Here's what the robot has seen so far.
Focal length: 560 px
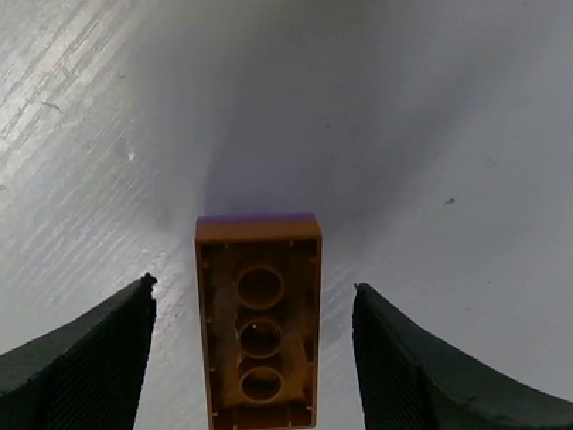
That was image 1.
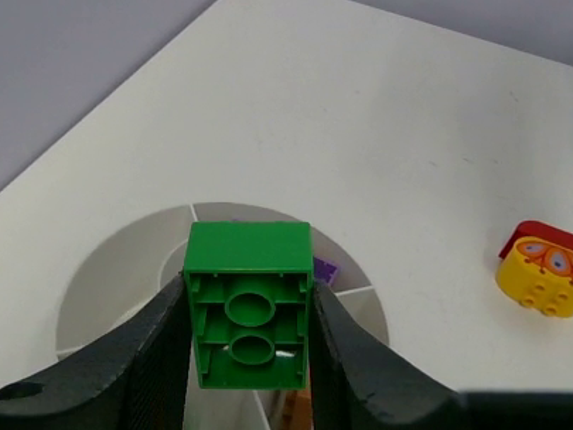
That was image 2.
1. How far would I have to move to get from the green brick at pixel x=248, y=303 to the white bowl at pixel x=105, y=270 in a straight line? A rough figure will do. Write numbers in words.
fifteen centimetres
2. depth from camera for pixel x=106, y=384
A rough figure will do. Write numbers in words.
eight centimetres
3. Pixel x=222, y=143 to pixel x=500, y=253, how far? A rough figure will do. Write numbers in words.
twenty-four centimetres
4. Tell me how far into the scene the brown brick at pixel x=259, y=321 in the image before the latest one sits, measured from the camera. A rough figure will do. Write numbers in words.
fifteen centimetres
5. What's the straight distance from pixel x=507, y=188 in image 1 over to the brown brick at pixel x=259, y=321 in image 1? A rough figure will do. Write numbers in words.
nine centimetres
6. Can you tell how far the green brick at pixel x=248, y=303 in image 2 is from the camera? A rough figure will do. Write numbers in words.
fourteen centimetres
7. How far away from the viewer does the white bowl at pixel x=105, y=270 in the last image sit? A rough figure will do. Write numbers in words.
twenty-seven centimetres
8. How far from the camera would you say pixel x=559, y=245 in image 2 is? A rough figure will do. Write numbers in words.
forty-one centimetres
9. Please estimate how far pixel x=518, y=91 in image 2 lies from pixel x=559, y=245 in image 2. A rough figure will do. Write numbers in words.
twenty-eight centimetres
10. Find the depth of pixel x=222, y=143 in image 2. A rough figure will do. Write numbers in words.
forty-eight centimetres
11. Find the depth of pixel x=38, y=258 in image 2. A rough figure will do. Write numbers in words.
thirty-seven centimetres
